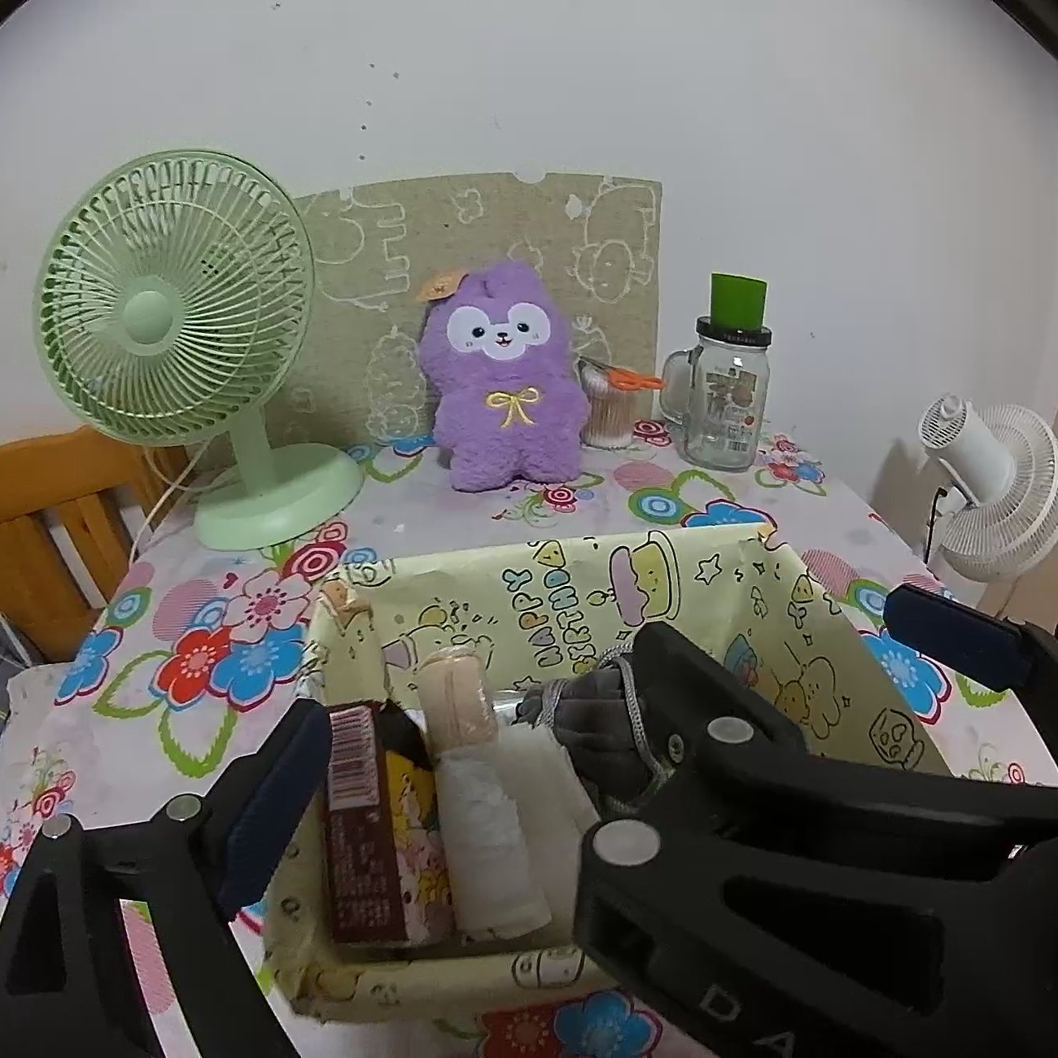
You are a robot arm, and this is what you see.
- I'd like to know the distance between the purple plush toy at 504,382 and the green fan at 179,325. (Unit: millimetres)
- approximately 257mm
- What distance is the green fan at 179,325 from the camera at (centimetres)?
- approximately 23.2cm
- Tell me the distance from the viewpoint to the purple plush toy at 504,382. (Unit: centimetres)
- approximately 39.5cm
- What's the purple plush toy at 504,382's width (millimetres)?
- approximately 127mm
